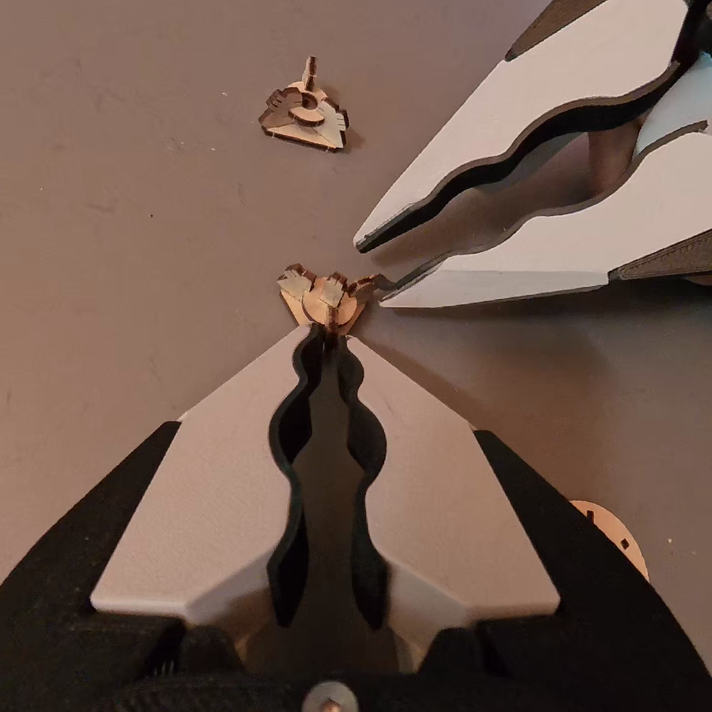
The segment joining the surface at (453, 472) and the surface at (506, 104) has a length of 107 mm.
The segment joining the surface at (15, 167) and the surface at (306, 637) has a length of 164 mm.
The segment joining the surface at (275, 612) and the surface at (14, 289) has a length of 121 mm.
